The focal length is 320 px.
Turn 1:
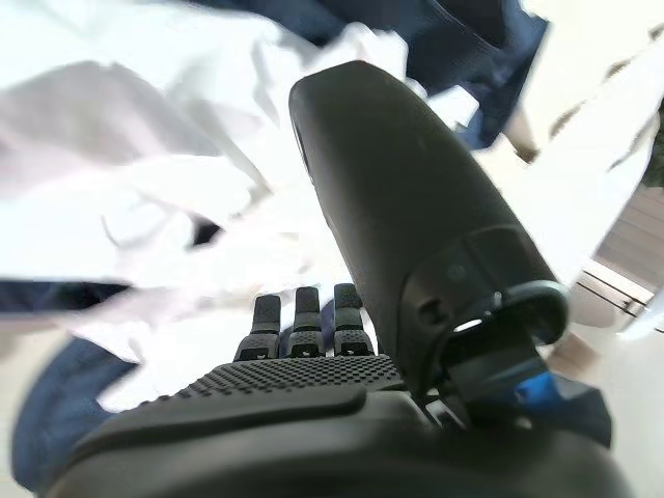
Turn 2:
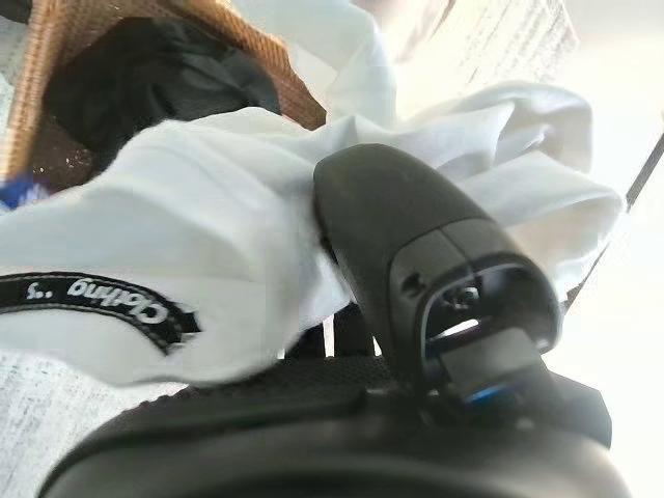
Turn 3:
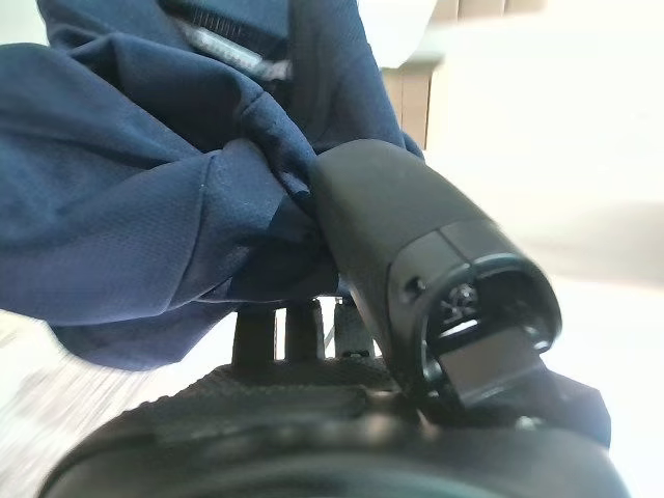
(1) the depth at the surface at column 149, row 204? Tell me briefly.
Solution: 8.0 cm, roughly.
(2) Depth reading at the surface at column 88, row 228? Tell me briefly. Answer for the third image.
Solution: Roughly 8.0 cm.
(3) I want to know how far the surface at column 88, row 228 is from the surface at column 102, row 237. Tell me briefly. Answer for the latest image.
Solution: ~0.4 cm
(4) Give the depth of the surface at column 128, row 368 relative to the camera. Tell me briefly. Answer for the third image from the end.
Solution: It's 25.3 cm away.
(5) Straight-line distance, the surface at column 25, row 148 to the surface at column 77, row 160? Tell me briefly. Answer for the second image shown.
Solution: roughly 4.9 cm
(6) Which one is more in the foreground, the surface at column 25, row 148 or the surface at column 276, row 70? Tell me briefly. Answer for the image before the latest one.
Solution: The surface at column 25, row 148 is in front.
